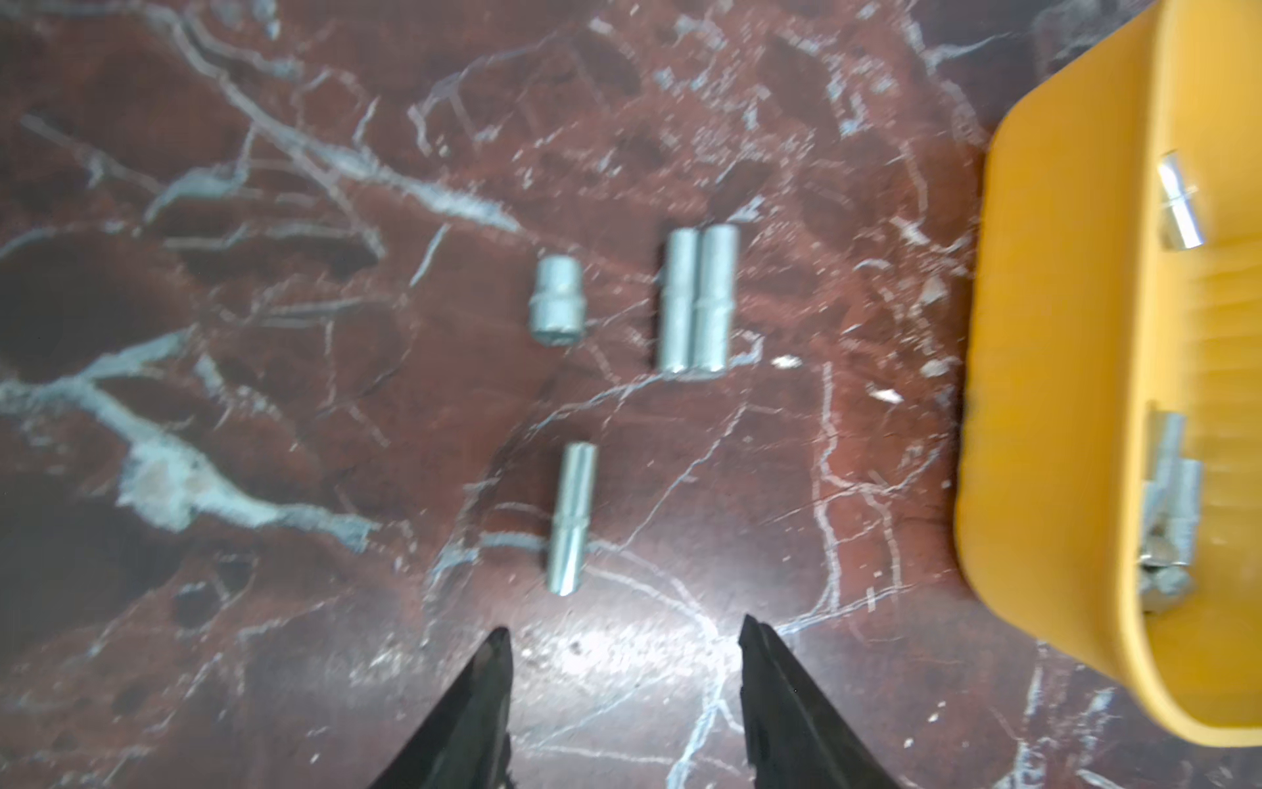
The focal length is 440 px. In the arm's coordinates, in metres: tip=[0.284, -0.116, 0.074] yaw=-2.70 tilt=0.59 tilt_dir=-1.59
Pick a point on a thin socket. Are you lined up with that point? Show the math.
Thin socket: pixel (572, 516)
Where the gripper would land: (585, 564)
Offset right in the image ≈ -0.005 m
Offset up in the image ≈ 0.016 m
Image right, in the arm's axes = (cos(yaw), sin(yaw)) = (cos(-2.70), sin(-2.70)) = (-0.904, -0.427)
Image up, in the arm's axes = (-sin(yaw), cos(yaw)) = (0.427, -0.904)
Move = offset right * image right + offset up * image up = -0.005 * (-0.904, -0.427) + 0.016 * (0.427, -0.904) = (0.011, -0.012) m
Target = tip + move = (0.284, -0.116) + (0.011, -0.012) = (0.295, -0.128) m
Length of the move = sqrt(0.011^2 + (-0.012)^2) = 0.016 m
Lined up (within 0.02 m)? 0.016 < 0.02, so yes
